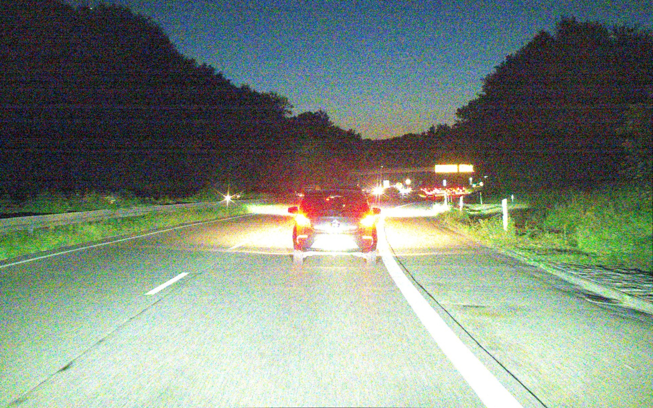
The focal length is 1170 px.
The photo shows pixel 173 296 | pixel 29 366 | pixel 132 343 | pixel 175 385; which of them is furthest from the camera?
pixel 173 296

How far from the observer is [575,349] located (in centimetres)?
1132

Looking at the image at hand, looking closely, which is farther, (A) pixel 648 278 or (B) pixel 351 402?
(A) pixel 648 278

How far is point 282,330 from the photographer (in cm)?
1255

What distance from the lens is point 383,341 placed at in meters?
11.6

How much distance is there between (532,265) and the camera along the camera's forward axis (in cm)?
2413

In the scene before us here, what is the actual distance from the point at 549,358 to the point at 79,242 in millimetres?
20150

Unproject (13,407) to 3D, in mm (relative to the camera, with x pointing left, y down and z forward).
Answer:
(2112, 1402, 7918)

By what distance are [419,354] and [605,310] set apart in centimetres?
520

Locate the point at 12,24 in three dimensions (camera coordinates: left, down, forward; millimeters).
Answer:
(20158, -11240, 75234)

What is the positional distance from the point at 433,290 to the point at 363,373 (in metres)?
7.87

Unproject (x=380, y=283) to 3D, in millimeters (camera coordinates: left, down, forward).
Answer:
(-901, 1330, 18735)

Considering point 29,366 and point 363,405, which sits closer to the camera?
point 363,405

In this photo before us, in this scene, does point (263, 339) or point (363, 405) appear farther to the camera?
point (263, 339)

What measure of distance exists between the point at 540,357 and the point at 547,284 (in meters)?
8.63

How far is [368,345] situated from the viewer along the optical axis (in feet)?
36.9

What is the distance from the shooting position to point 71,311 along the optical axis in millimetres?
14017

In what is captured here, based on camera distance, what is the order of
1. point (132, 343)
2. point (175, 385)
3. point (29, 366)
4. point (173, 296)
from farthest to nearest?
1. point (173, 296)
2. point (132, 343)
3. point (29, 366)
4. point (175, 385)

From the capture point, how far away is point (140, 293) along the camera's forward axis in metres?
16.3

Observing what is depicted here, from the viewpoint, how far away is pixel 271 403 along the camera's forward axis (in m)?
8.21

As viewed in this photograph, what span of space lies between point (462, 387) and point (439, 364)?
116 centimetres

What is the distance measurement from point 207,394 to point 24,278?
35.7 feet

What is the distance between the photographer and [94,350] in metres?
10.6
